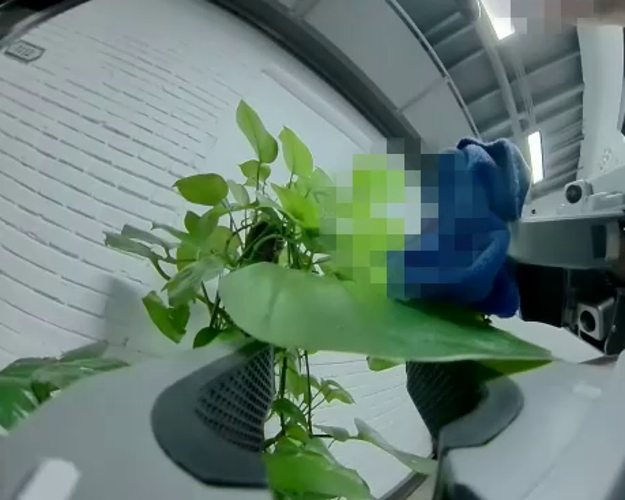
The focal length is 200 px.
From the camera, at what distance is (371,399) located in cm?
90.2

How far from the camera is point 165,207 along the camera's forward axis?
0.629 meters

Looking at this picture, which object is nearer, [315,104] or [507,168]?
[507,168]

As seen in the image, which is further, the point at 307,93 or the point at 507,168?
the point at 307,93

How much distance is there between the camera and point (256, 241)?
1.406 ft

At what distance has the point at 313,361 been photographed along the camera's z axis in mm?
799

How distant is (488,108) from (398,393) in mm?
3018

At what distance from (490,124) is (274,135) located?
265.5 cm

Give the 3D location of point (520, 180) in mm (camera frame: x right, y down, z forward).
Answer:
(113, -38, 75)

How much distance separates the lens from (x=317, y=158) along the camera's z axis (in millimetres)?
1206

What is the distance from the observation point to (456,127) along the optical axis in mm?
1629

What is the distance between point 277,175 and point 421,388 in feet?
3.344

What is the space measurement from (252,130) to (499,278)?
19.63 inches

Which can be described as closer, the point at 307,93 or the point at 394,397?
the point at 394,397

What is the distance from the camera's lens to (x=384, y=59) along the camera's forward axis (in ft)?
3.907

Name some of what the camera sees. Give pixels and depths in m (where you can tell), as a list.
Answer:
- leaf [358, 319]
- cloth [467, 235]: 0.079 m

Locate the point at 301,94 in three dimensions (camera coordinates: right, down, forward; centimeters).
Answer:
(-10.9, -111.3, 126.1)

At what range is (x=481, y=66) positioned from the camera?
1175mm
